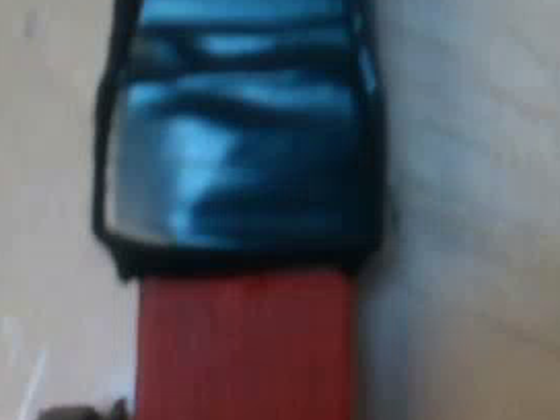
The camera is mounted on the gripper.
Let me know the depth of the spot at pixel (375, 106). In mm, please. Just the number.
108
What's the spatial distance between the spot at pixel (375, 106) and the spot at pixel (33, 235) in mm? Just the number.
44
Ranking the spot at pixel (313, 311) and the spot at pixel (108, 313) by distance from the camera, which comes out farther?
spot at pixel (108, 313)
Guess how far the spot at pixel (116, 355) is from the lens. In mm, please. Just the number.
131
Of the spot at pixel (219, 369) and the spot at pixel (21, 66), which sits deeper in the scene?
spot at pixel (21, 66)
